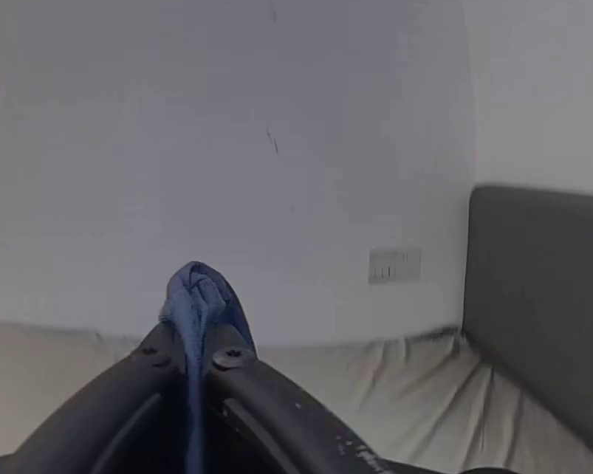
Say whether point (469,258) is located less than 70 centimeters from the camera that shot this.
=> No.
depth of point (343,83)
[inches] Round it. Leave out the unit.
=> 49
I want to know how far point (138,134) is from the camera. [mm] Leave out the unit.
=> 1194
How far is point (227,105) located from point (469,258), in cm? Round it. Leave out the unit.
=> 91
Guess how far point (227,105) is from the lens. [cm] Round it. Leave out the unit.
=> 121
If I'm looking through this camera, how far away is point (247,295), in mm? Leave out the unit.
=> 1322
